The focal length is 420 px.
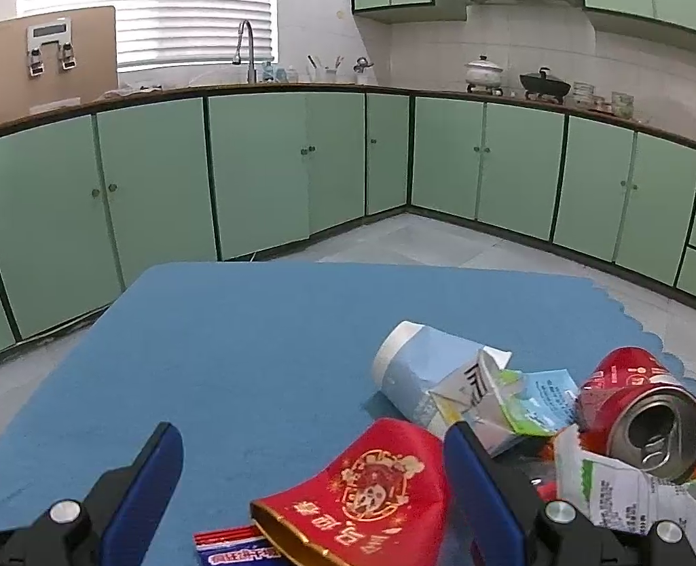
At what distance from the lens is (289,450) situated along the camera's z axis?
0.232 meters

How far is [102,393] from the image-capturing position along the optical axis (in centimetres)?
26.8

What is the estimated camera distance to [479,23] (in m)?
2.344

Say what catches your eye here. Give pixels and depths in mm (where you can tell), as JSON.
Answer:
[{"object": "blue cloth", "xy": [210, 355], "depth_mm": 320}, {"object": "crushed milk carton", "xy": [441, 382]}, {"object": "can", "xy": [645, 416]}]

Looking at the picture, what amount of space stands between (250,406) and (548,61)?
275.0 centimetres

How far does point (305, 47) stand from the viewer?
2.283 m

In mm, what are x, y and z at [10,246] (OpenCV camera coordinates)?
(-1056, -148, 999)

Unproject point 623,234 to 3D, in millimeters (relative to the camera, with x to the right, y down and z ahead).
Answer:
(1379, -273, 1748)

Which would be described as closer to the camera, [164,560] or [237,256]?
[164,560]

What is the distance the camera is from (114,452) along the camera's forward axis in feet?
0.710

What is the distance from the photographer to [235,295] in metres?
0.411

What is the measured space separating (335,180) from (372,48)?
140.2 cm

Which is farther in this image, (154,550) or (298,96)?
(298,96)

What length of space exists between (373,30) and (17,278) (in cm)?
274.3

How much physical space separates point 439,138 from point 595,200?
95.7 centimetres

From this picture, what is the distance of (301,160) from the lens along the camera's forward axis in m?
1.829

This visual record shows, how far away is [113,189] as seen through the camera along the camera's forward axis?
1238 mm

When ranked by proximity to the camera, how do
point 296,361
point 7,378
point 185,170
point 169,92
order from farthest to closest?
point 185,170, point 169,92, point 7,378, point 296,361
